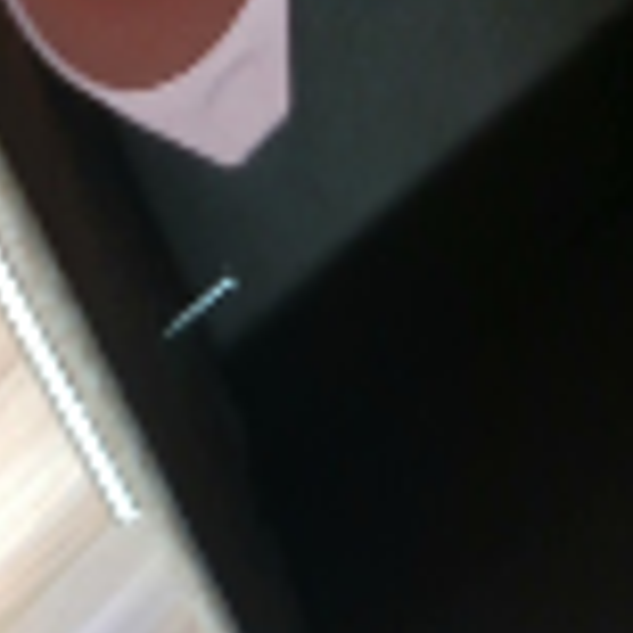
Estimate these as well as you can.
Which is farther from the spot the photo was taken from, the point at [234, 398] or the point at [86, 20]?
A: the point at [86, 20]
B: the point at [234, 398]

B

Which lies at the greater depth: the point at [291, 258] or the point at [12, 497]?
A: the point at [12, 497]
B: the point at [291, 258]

A

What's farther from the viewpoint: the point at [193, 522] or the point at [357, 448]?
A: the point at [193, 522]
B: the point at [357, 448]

B

